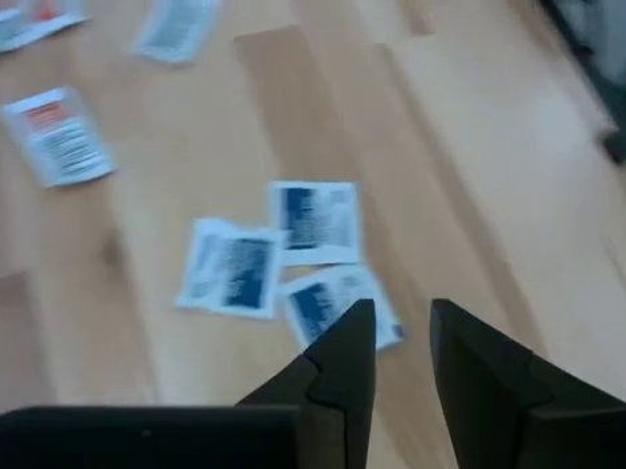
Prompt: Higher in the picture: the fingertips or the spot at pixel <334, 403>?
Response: the fingertips

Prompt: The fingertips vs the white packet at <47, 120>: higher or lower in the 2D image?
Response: lower

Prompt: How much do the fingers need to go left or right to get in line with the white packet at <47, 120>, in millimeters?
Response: 183 to the left

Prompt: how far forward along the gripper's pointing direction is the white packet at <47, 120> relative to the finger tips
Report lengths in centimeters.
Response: 15

